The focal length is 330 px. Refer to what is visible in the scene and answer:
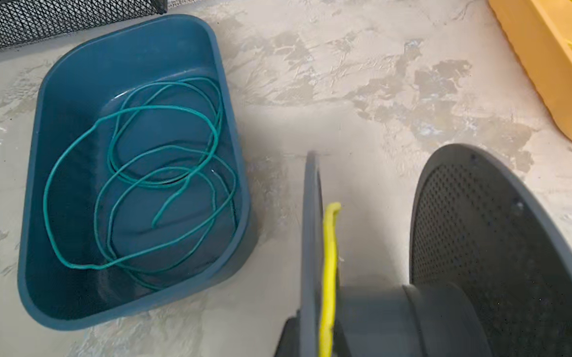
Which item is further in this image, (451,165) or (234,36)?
(234,36)

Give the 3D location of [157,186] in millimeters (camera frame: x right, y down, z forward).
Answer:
(-117, 5, 321)

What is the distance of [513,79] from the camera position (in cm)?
30.1

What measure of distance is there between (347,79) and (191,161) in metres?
0.175

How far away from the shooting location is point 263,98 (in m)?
0.349

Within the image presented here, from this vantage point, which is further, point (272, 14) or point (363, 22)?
point (272, 14)

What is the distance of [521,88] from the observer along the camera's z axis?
0.974 ft

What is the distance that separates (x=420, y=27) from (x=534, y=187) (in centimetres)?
19.5

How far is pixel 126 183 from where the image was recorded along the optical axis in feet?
1.093

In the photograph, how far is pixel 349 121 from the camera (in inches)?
12.56

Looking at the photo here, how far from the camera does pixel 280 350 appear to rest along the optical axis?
0.271 feet

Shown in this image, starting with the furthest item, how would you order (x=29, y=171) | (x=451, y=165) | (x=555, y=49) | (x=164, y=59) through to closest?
(x=164, y=59) > (x=29, y=171) > (x=555, y=49) > (x=451, y=165)

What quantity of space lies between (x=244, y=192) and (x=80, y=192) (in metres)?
0.173

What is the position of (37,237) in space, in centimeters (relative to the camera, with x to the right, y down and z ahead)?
(-17.8, 3.9, 26.3)

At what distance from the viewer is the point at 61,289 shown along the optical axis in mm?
264

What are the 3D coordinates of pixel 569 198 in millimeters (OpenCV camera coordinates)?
(233, 15, 254)

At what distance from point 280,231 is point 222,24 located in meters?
0.256

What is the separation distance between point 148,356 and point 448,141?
29.9cm

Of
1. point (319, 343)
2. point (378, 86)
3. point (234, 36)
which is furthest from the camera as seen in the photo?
point (234, 36)

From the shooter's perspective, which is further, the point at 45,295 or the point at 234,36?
the point at 234,36

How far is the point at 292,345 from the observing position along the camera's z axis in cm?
8.3

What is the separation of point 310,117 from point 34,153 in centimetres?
23.2

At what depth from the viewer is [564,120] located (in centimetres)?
25.7
